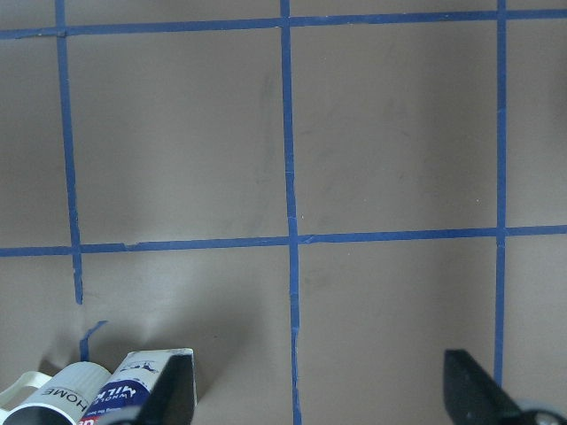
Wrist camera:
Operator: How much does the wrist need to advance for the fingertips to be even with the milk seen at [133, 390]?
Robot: The milk seen at [133, 390] is 8.2 in ahead.
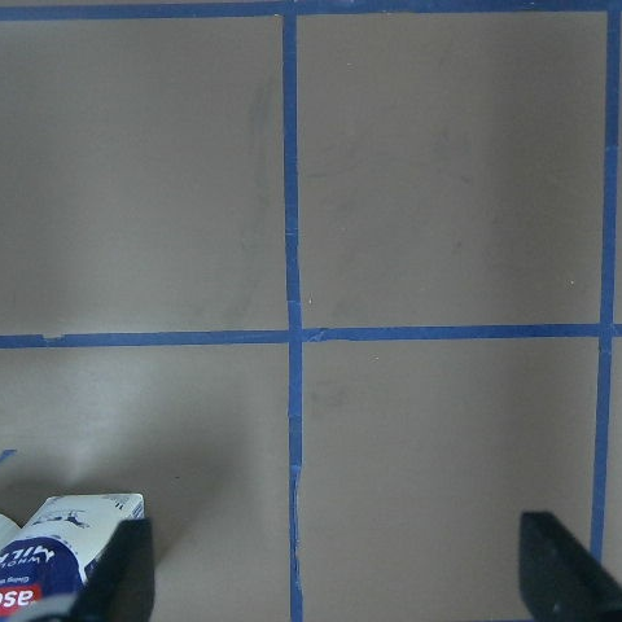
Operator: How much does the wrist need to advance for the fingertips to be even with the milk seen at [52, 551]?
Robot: The milk seen at [52, 551] is 8.0 in ahead.
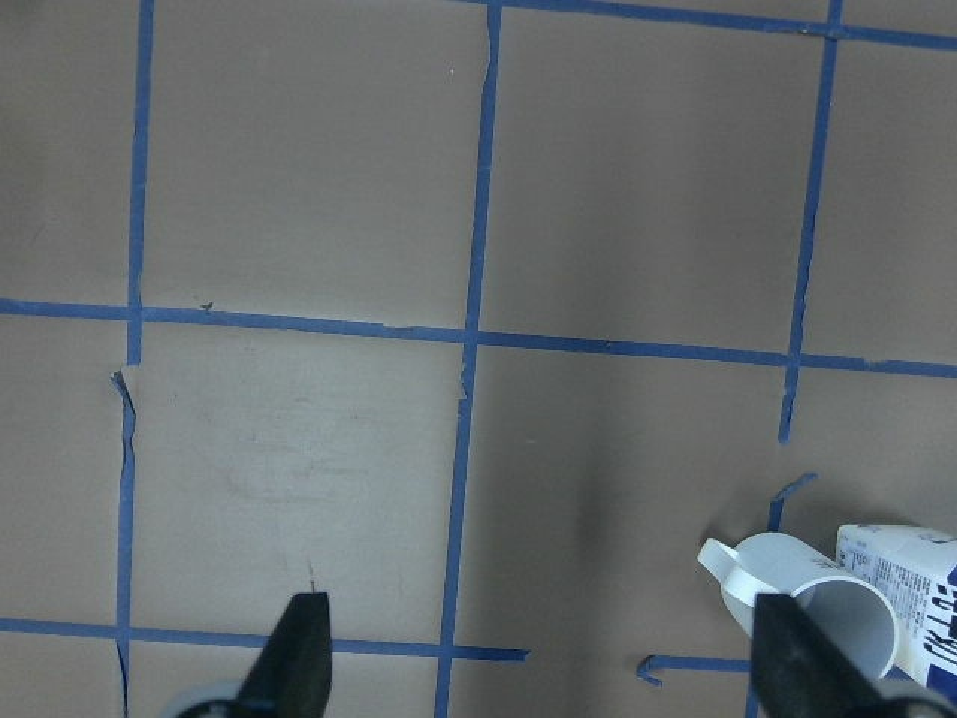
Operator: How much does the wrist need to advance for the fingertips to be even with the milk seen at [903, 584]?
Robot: The milk seen at [903, 584] is 11.2 in ahead.
